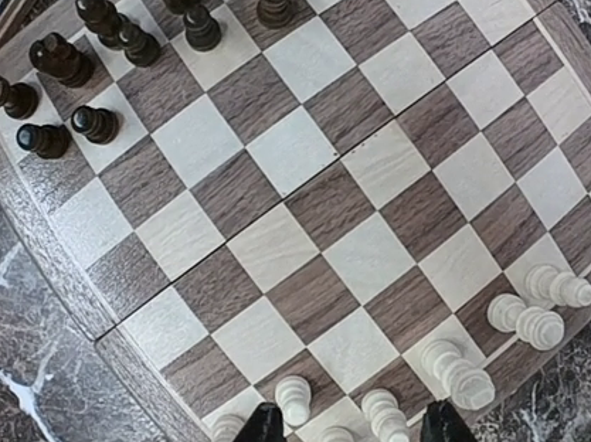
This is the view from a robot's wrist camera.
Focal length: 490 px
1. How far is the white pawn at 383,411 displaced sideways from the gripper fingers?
About 12 millimetres right.
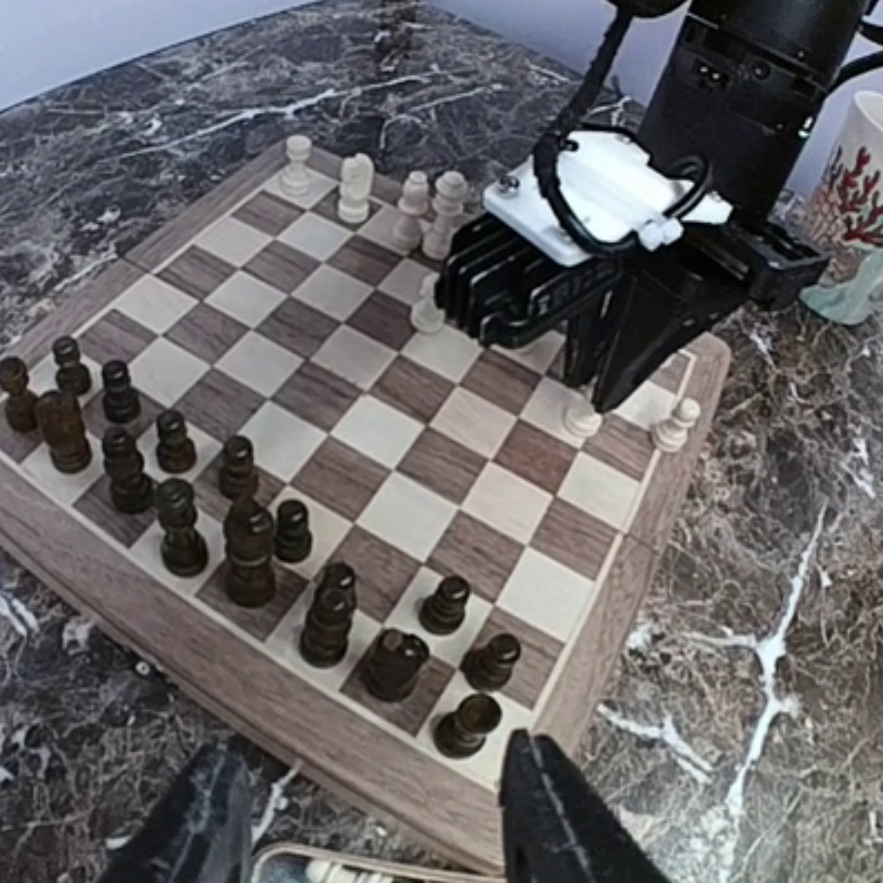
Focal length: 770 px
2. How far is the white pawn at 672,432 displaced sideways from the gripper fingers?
About 136 millimetres right.
